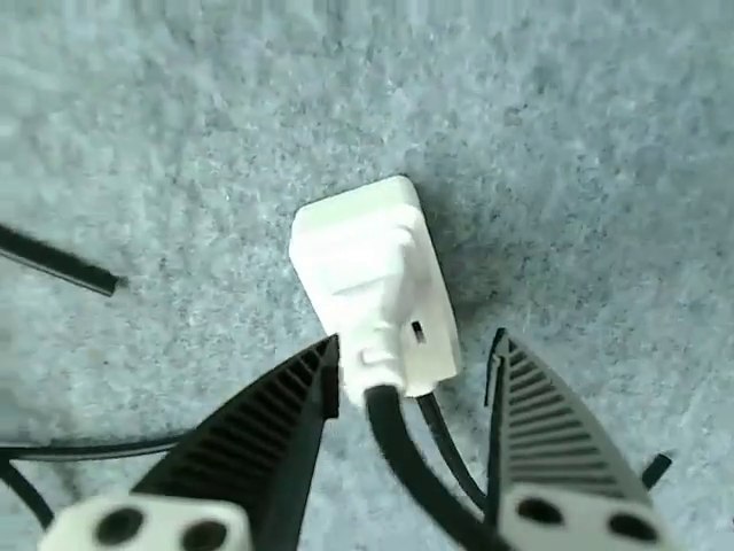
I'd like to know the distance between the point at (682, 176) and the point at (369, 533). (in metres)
Approximately 0.148 m

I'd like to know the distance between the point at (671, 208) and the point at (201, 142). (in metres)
Approximately 0.119 m

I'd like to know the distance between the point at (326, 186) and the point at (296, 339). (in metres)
Approximately 0.043 m

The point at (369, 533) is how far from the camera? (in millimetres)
Approximately 180 mm

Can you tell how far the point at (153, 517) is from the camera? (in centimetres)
Approximately 7.1 cm

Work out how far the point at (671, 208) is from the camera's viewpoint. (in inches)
Approximately 5.4 in

